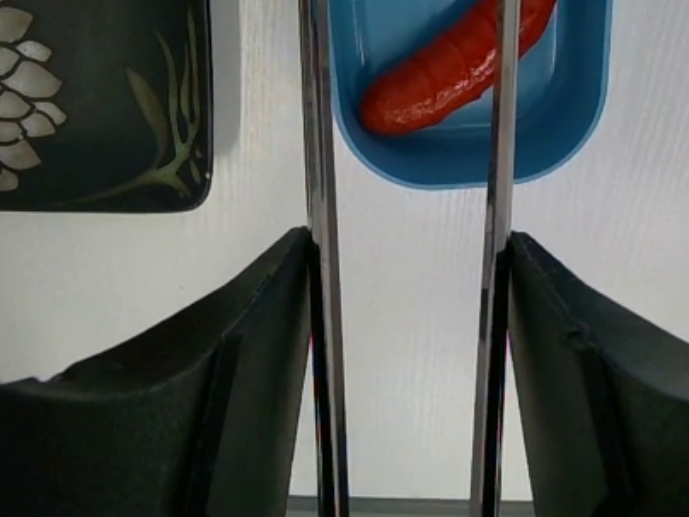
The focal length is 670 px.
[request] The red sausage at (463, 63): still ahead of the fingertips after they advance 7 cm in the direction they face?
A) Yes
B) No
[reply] A
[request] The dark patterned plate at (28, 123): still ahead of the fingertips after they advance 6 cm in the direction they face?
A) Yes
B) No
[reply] A
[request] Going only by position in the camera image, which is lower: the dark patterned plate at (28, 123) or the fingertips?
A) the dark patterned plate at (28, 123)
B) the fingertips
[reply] B
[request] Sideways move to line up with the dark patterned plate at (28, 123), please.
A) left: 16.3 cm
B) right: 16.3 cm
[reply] A
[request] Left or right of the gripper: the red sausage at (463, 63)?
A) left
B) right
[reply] B
